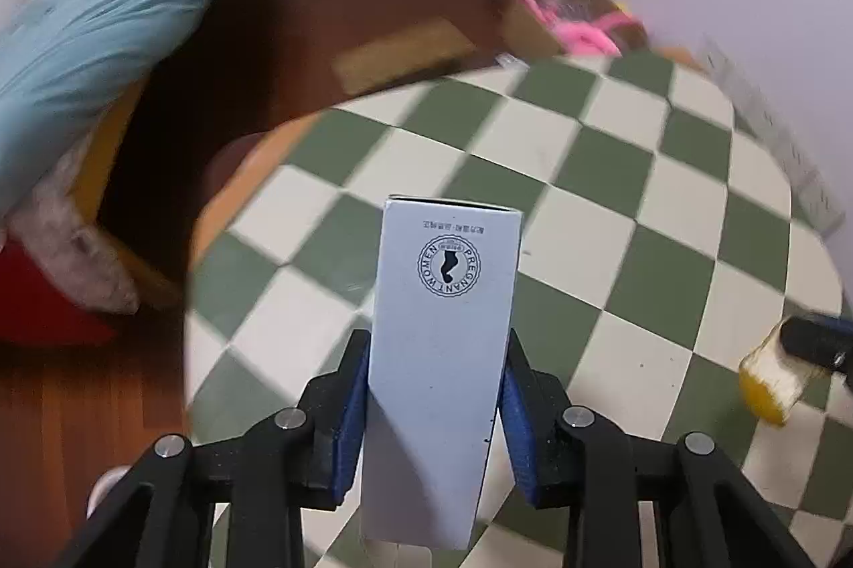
- Can the hand, opened 14 millimeters, get around the tall pale grey carton at <446, 348>? Return a boolean.
- False
- Order the tall pale grey carton at <446, 348> and the green-and-cream checkered table at <630, 208> by distance to the camera: which is closest?
- The tall pale grey carton.
